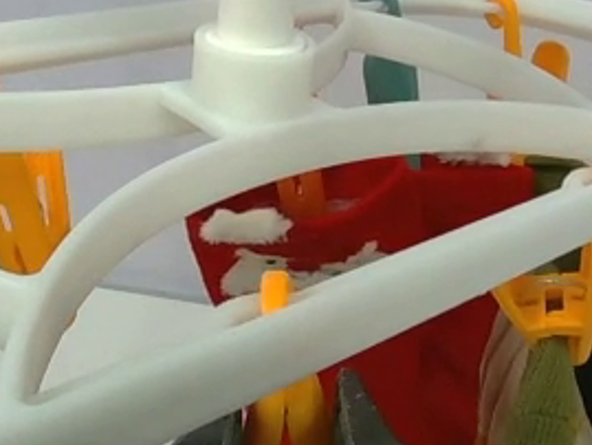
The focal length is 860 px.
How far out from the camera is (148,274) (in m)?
0.856

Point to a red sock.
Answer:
(421, 375)

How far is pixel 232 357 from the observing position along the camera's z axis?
10.6cm

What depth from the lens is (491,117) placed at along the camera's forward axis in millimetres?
177

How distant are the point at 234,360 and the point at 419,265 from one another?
32 mm

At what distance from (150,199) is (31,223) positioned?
6.9 centimetres

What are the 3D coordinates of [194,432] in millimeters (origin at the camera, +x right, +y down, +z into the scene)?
(-13, 27, 110)

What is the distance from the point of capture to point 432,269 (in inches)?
4.89

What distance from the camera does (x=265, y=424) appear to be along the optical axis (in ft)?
0.408

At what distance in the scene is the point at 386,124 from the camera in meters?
0.169

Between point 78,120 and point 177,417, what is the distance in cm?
8.1

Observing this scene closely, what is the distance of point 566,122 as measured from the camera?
0.579 ft

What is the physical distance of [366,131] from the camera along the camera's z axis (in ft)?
0.547

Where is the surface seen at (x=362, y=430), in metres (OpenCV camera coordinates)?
(0.009, 0.027, 0.112)

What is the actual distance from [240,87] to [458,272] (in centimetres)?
5.6

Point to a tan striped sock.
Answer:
(549, 441)
